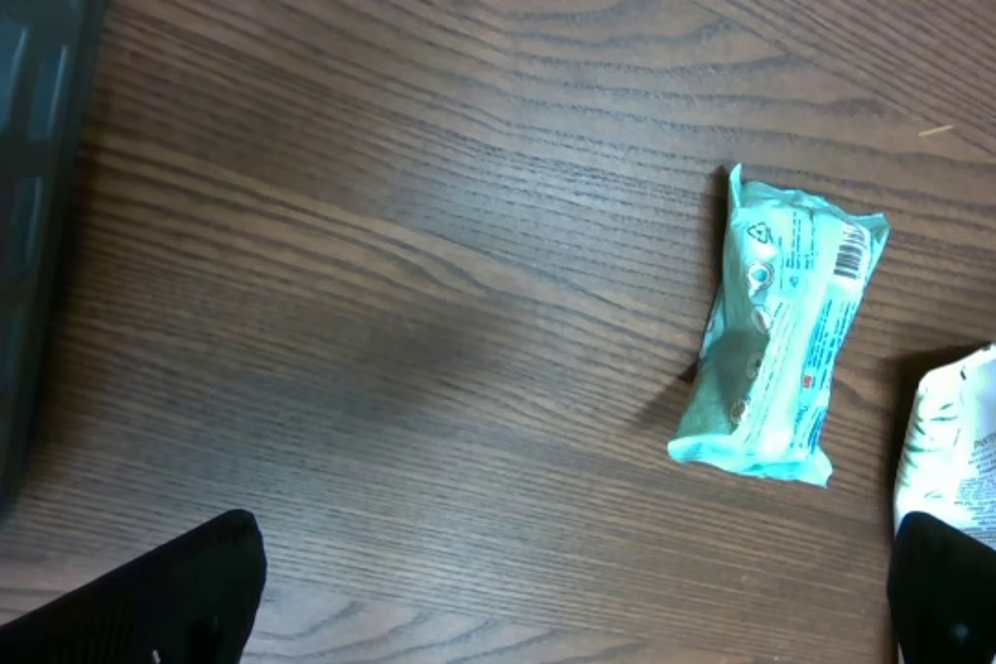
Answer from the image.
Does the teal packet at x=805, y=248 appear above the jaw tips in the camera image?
Yes.

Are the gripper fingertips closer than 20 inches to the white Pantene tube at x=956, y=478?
Yes.

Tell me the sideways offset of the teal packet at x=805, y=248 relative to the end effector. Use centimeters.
right 9.6

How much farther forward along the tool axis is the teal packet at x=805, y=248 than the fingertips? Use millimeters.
161

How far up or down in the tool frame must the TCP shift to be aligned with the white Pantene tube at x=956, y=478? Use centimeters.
down 11.9

